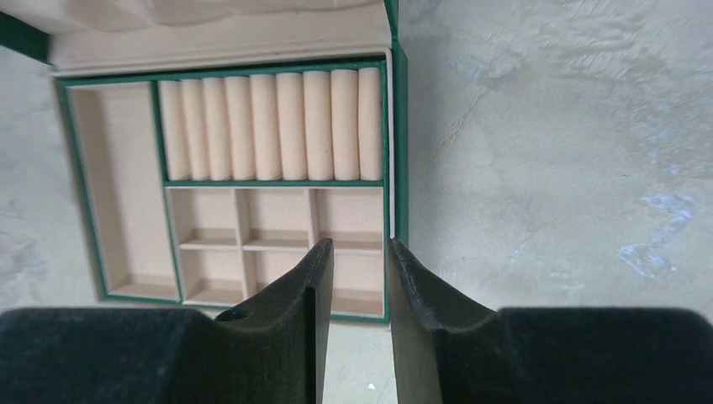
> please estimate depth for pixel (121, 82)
About 22.8 centimetres.
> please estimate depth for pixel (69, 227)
About 33.8 centimetres.
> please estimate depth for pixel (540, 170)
About 24.4 centimetres.
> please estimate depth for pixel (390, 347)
About 29.7 centimetres.
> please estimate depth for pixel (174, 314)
About 3.4 centimetres.
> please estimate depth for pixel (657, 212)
About 23.6 centimetres.
